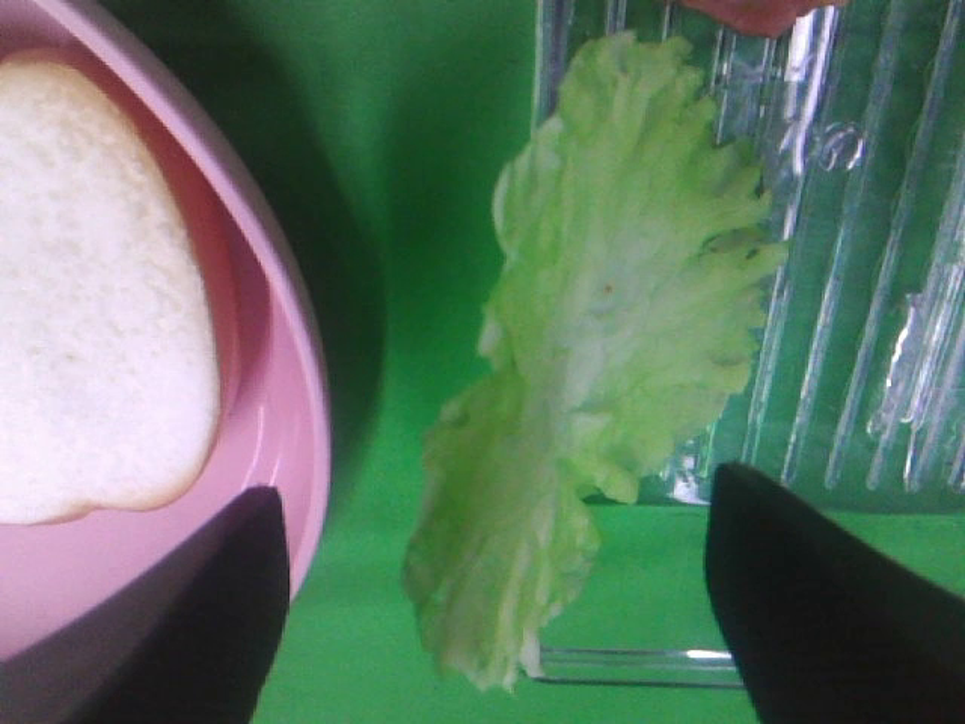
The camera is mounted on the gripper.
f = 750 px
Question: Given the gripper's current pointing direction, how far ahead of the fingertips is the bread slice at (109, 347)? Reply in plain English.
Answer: Along where the gripper points, the separation between its tips and the bread slice at (109, 347) is 39 millimeters.

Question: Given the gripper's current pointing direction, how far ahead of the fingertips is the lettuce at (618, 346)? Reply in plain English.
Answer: Along where the gripper points, the separation between its tips and the lettuce at (618, 346) is 44 millimeters.

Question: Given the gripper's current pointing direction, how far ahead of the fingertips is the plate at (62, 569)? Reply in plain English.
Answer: Along where the gripper points, the separation between its tips and the plate at (62, 569) is 66 millimeters.

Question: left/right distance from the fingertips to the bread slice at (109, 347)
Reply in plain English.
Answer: The sideways correction needed to align the end effector with the bread slice at (109, 347) is 73 millimeters to the left.

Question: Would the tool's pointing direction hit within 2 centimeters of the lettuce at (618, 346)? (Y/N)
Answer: N

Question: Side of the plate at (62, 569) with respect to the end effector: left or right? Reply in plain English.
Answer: To line up with the plate at (62, 569), the gripper must shift left.

